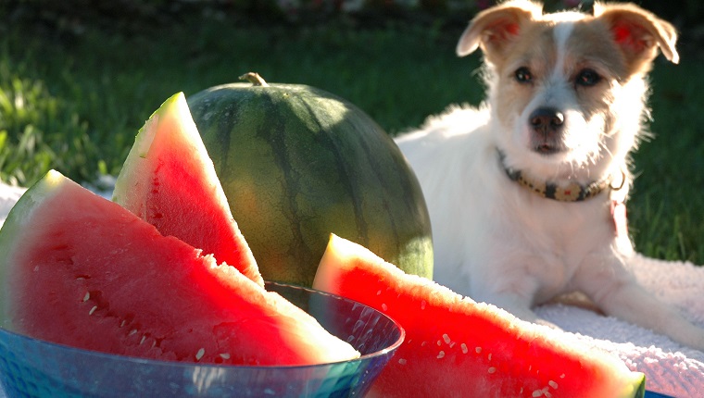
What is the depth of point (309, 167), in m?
0.746
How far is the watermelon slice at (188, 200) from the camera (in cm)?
65.2
